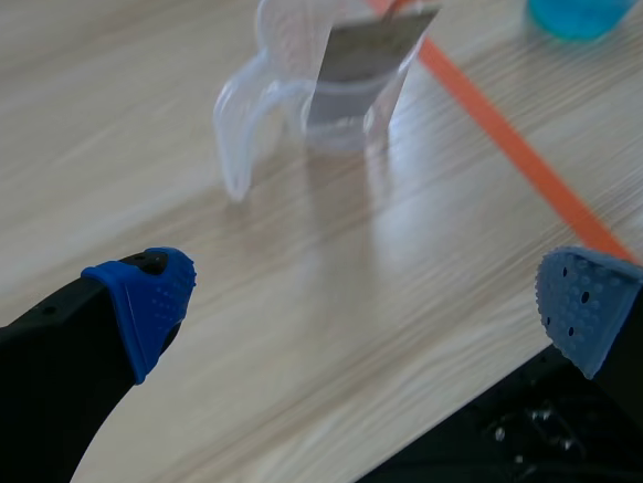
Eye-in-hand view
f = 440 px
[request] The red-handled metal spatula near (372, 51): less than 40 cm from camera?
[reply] yes
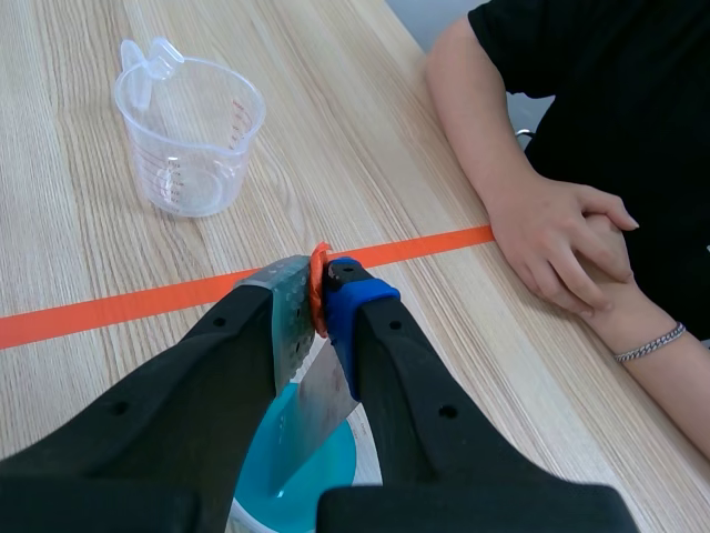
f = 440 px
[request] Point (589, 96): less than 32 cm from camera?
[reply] no
